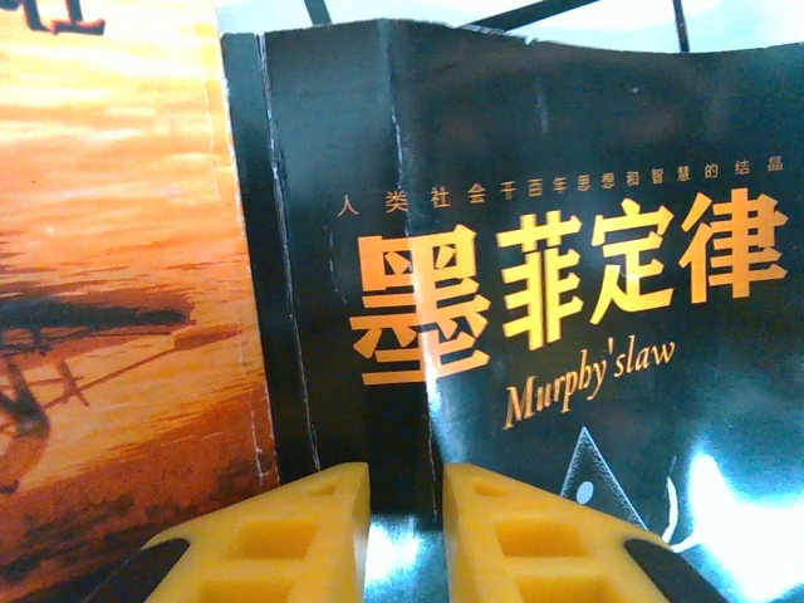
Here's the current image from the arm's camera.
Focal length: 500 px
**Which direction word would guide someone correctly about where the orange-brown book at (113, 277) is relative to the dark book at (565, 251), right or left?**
Left.

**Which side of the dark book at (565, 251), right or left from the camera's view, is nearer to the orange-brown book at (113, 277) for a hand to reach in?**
Left.

